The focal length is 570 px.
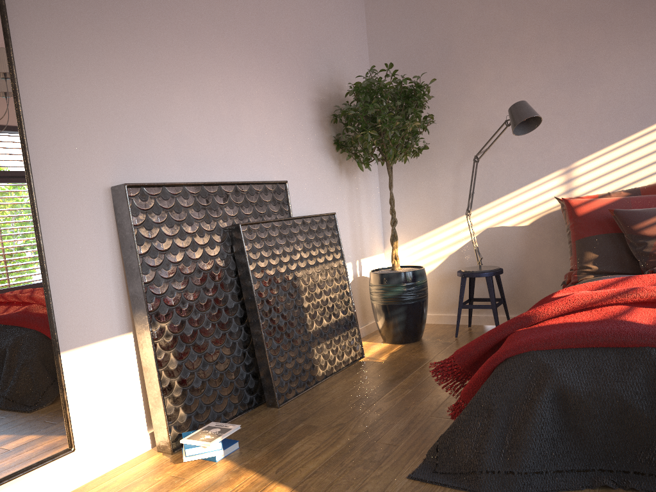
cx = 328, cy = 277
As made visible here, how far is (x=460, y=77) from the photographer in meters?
4.36

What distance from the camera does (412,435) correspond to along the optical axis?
8.40 feet

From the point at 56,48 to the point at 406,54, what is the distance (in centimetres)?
296

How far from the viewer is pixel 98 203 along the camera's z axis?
2.48 m

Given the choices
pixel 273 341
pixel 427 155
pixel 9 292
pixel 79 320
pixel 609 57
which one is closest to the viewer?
pixel 9 292

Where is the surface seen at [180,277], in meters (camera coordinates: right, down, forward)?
(-0.71, 0.00, 2.74)

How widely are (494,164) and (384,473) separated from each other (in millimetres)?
2860

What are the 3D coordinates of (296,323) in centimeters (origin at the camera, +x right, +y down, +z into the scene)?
(-18, 27, 334)

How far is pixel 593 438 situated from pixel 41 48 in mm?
2567

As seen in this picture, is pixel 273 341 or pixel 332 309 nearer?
pixel 273 341

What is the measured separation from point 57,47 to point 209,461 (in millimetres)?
1857

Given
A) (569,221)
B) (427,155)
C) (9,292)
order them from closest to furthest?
(9,292) → (569,221) → (427,155)

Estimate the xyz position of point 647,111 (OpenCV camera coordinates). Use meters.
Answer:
(2.12, -1.10, 3.77)

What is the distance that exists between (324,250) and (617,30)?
245cm

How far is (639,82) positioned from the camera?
3.77 metres

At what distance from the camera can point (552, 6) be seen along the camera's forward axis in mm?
3968

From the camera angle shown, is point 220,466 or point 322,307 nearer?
point 220,466

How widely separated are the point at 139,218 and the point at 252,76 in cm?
133

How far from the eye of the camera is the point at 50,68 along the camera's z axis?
2.29m

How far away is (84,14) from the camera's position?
243 cm

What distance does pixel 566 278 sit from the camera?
3727 millimetres

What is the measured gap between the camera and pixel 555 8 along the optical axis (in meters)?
3.96

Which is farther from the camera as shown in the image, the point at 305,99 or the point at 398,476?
the point at 305,99
